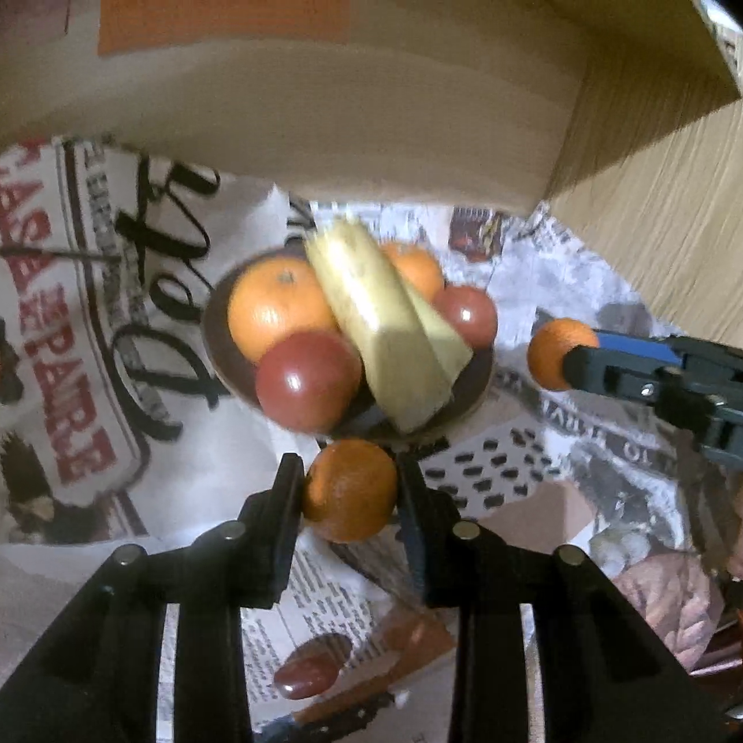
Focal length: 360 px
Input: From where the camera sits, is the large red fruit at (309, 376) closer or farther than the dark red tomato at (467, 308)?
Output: closer
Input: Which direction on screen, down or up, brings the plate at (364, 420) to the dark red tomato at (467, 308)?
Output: up
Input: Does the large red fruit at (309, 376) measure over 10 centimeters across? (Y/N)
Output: N
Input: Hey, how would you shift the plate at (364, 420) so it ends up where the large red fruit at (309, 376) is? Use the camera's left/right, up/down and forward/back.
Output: left 2.3 centimeters, then up 2.2 centimeters, then back 3.4 centimeters
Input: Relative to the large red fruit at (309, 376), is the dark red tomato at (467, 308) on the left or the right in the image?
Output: right
